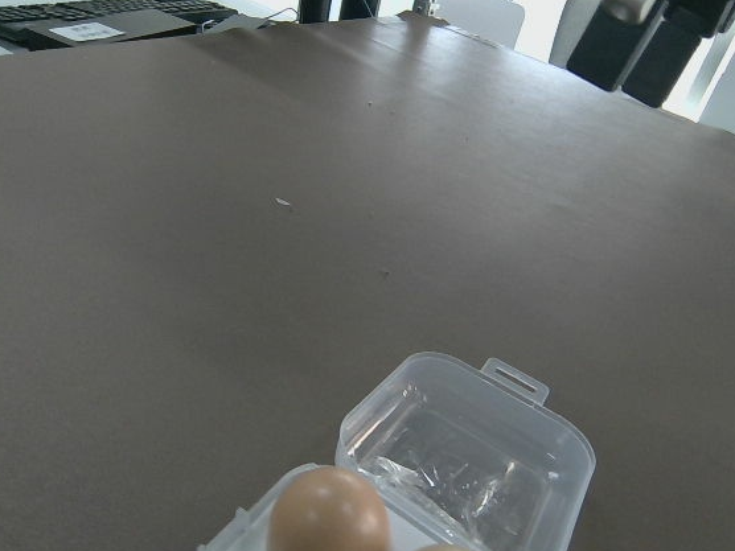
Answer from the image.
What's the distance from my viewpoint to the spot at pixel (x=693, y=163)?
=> approx. 783 millimeters
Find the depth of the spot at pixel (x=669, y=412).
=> approx. 365 millimeters
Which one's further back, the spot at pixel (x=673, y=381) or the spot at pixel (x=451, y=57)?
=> the spot at pixel (x=451, y=57)
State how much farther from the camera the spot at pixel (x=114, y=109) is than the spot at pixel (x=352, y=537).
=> approx. 354 millimeters
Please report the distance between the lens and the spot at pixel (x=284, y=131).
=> approx. 584 millimeters
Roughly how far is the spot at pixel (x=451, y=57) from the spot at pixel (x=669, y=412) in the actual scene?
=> approx. 725 millimeters
